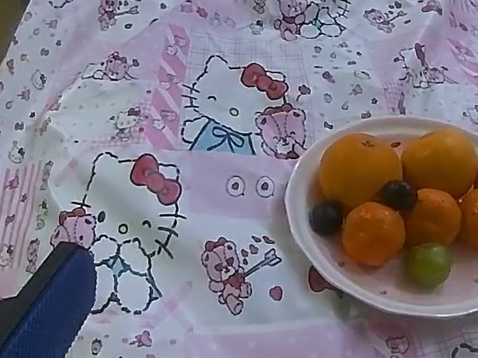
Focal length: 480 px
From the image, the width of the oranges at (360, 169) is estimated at 6.1 cm.
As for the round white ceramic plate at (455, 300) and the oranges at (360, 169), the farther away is the oranges.
